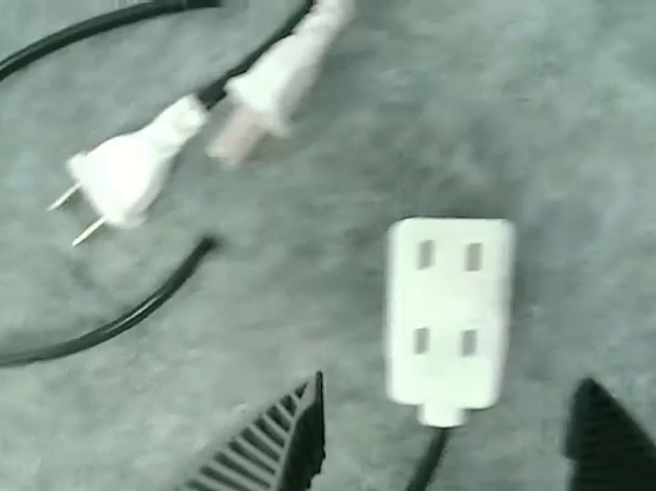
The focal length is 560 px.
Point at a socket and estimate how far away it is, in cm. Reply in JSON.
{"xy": [449, 311], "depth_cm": 14.5}
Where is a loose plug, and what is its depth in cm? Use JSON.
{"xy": [120, 182], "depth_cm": 14.4}
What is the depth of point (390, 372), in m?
0.150
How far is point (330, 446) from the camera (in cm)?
15.4
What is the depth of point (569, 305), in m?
0.150
